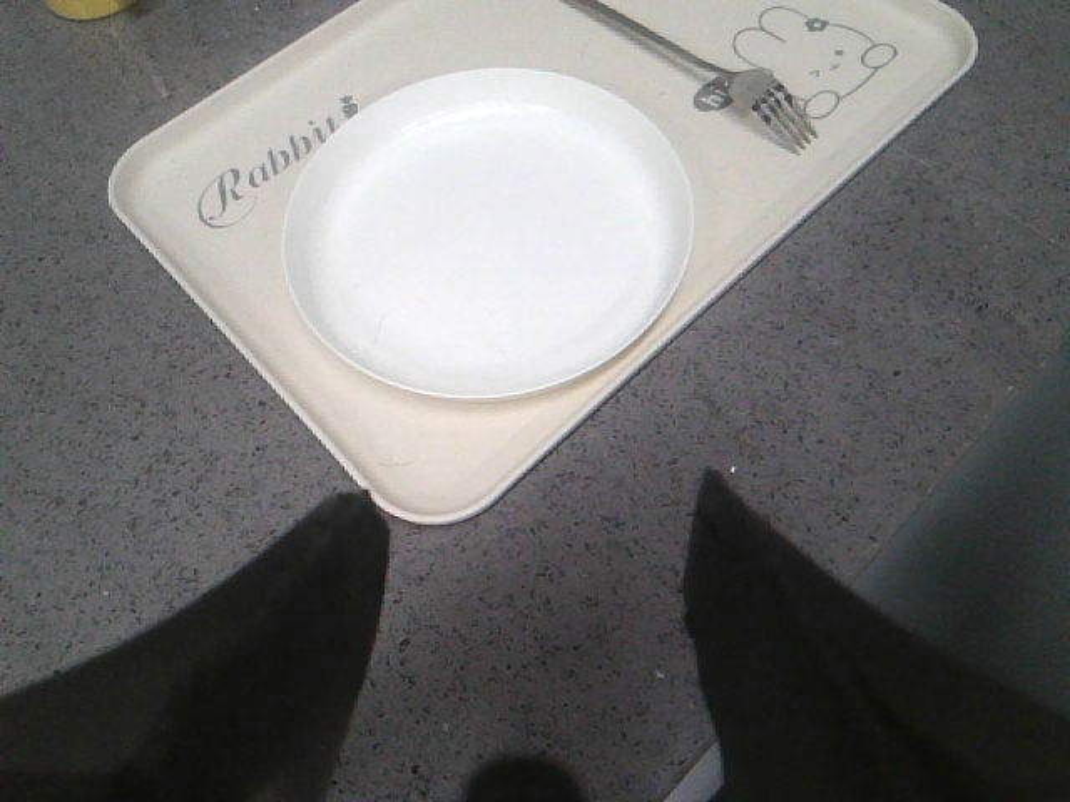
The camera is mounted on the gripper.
Operator: Before I do anything, I need to know how wide the white plate is. In mm, please. Roughly is fine. Reply in plain English.
Robot: roughly 184 mm
Operator: What's the distance between the fork at (756,87) and the tray at (203,187), in mm? Roughly is fine. Reply in plain English.
Robot: Looks like 282 mm.
